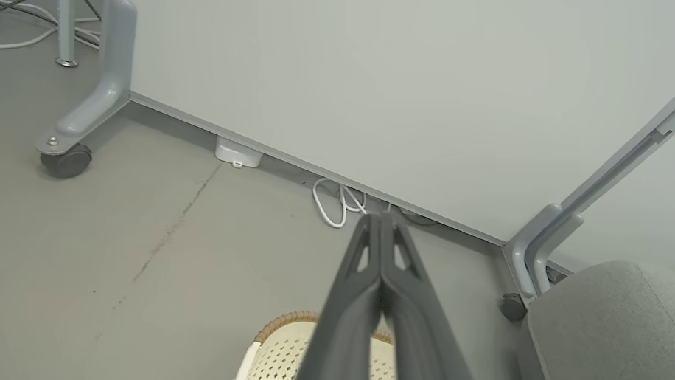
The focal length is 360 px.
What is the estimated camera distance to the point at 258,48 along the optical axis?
0.653m

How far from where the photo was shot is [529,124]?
0.681 metres

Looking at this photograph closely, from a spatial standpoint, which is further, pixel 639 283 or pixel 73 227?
pixel 73 227

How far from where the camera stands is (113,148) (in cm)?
71.8

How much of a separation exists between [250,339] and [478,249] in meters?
0.657

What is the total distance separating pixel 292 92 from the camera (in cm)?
69.8

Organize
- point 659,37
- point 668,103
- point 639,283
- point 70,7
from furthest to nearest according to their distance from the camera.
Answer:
point 70,7
point 668,103
point 659,37
point 639,283

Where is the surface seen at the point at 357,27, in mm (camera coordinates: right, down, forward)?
(34, -273, 611)

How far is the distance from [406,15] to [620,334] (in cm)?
59.8

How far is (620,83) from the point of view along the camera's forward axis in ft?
1.991

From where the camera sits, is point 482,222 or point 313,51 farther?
point 482,222

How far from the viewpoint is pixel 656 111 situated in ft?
2.061

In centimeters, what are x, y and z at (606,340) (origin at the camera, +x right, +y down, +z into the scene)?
(40.4, 22.8, 47.8)

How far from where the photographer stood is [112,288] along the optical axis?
535mm

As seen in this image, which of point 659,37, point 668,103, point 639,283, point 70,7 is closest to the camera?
point 639,283

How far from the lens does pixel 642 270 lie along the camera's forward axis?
1.679ft

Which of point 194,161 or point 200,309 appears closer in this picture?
point 200,309

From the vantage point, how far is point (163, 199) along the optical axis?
678 millimetres

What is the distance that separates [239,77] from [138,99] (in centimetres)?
21.0

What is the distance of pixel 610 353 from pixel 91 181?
0.863m

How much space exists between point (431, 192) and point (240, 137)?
429 mm

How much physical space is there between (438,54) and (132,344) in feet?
2.084

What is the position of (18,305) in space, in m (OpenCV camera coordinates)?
(-0.389, 0.142, 0.478)
